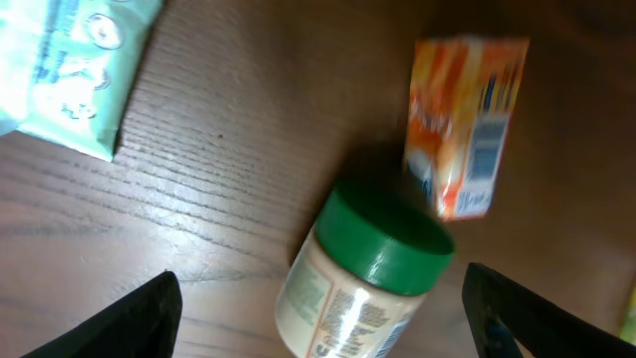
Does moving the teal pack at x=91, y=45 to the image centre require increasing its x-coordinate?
yes
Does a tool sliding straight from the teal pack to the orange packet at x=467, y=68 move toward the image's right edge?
yes
